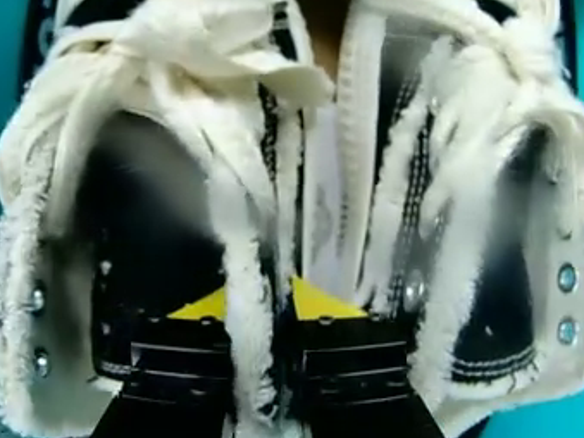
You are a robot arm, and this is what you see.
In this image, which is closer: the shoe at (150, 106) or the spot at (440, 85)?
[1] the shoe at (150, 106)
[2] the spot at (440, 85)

1

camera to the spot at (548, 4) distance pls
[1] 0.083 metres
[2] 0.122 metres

1

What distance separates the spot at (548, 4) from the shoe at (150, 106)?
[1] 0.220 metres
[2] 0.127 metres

2

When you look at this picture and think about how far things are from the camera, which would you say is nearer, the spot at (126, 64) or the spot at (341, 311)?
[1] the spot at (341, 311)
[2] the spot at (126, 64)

2

